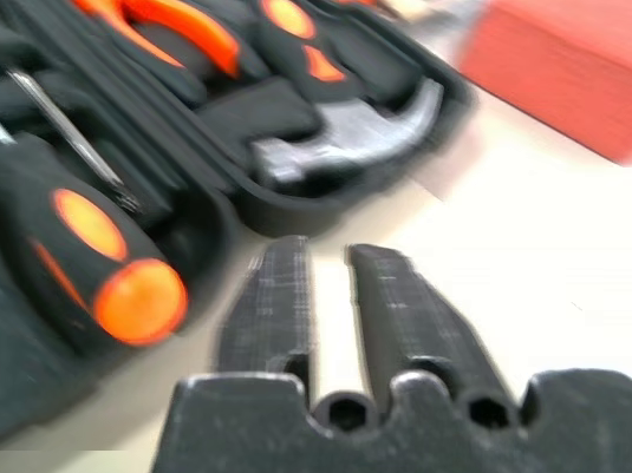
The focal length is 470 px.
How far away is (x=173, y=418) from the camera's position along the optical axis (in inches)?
2.19

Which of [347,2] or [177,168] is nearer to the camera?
[177,168]

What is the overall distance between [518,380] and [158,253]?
146mm

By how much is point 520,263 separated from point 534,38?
134mm

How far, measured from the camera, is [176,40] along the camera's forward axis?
0.779 feet

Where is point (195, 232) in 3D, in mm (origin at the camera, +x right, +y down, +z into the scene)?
(-45, -2, 176)

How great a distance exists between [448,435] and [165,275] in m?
0.106

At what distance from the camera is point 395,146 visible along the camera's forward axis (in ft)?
0.725

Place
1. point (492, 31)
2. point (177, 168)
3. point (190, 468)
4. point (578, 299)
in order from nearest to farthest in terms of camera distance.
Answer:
point (190, 468) → point (177, 168) → point (578, 299) → point (492, 31)

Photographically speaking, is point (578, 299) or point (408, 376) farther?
point (578, 299)

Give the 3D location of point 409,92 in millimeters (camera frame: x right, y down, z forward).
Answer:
(51, -79, 260)

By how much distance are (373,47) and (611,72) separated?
12.8cm

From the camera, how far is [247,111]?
212mm

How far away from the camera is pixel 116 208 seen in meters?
0.154

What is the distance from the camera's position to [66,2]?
0.759 feet

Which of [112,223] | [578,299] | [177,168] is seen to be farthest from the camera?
[578,299]

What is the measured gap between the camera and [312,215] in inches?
7.53

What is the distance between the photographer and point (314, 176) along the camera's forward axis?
0.206m

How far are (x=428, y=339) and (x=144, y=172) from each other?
148 mm

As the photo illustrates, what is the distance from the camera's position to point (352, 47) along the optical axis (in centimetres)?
26.6

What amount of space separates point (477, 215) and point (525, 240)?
26 mm

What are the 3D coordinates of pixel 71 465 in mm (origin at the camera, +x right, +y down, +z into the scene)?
(-74, 70, 139)

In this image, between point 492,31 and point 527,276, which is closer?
point 527,276
